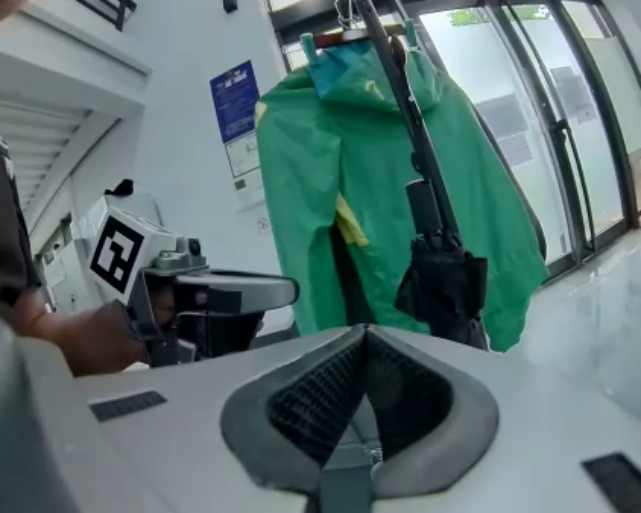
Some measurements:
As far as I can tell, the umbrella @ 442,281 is 229mm from the camera.
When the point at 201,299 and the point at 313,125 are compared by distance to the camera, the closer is the point at 201,299.
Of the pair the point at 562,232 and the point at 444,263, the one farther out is the point at 562,232.
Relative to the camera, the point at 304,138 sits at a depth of 347mm.
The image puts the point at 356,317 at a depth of 428mm.
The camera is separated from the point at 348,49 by 330mm.
